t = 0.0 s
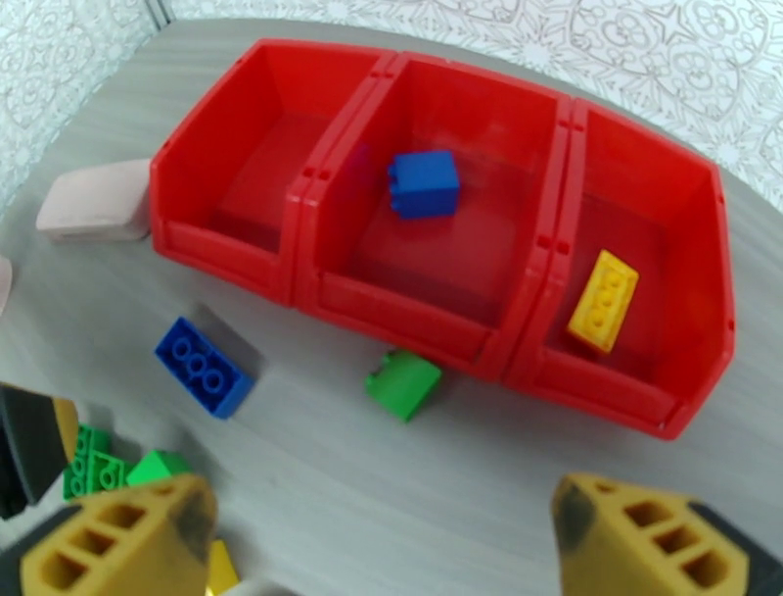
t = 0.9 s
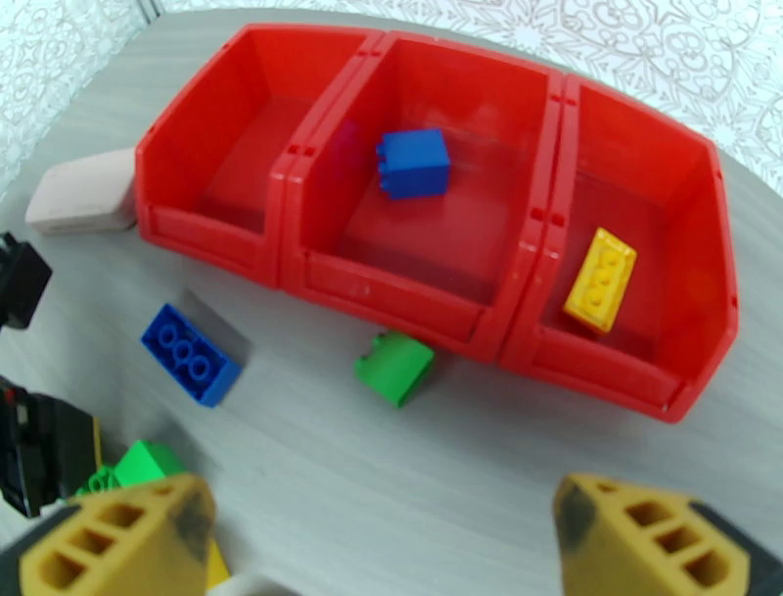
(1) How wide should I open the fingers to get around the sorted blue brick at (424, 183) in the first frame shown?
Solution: about 45 mm
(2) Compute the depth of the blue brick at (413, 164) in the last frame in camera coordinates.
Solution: about 238 mm
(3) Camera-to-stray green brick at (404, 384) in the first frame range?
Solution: about 209 mm
